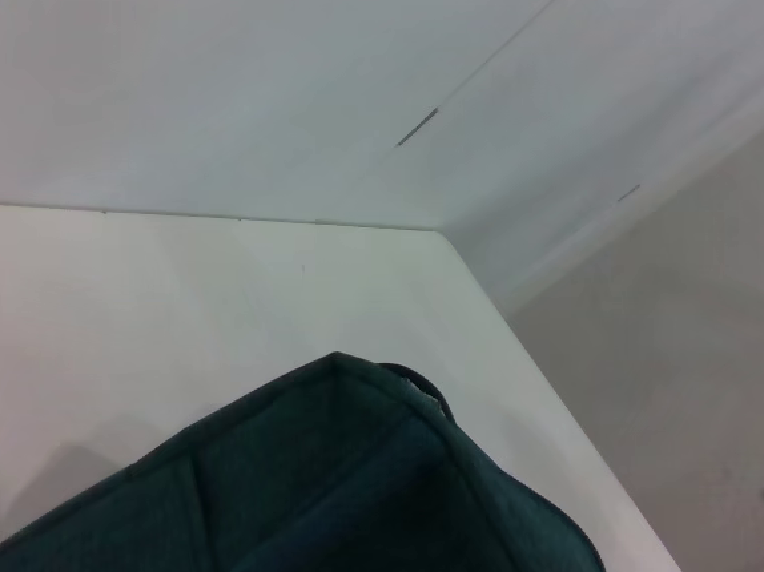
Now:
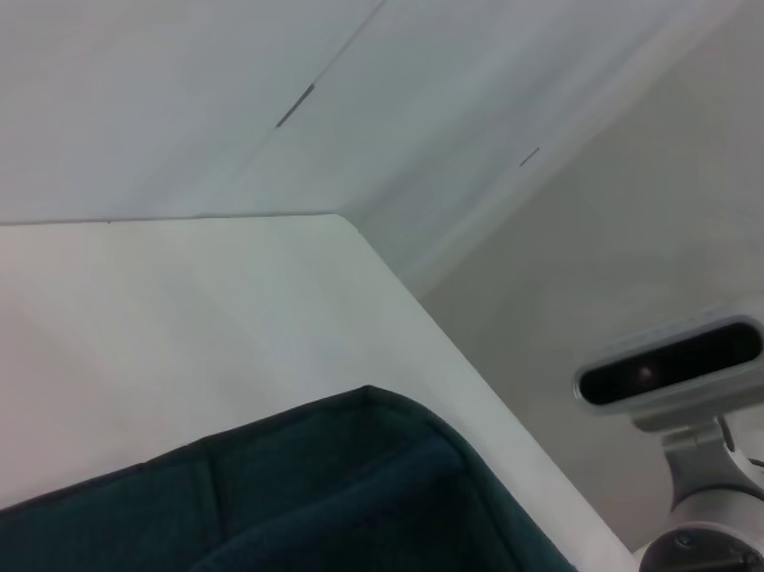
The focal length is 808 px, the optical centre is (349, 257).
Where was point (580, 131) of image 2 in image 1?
[685, 170]
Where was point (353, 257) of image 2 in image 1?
[450, 274]
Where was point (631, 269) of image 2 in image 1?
[724, 314]
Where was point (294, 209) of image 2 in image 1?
[400, 223]
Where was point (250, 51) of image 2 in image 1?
[387, 75]
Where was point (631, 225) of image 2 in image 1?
[729, 269]
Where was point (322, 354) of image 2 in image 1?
[417, 363]
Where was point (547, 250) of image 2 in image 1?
[638, 286]
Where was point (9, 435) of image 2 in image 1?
[151, 401]
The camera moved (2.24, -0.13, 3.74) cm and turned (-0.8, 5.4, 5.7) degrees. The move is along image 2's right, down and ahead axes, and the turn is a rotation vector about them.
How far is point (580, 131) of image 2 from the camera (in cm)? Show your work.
Same point in image 1: (685, 170)
Lens distortion: small
With the camera's turn undone = (685, 170) rotated by (0.8, -5.4, -5.7) degrees = (589, 133)
Disparity in x = 589 - 580 = 9 px, too small to triangulate
Estimated depth: about 136.3 cm
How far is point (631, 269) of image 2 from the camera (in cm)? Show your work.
Same point in image 1: (724, 314)
Lens distortion: small
With the camera's turn undone = (724, 314) rotated by (0.8, -5.4, -5.7) degrees = (638, 268)
Disparity in x = 638 - 631 = 7 px, too small to triangulate
Estimated depth: about 151.6 cm
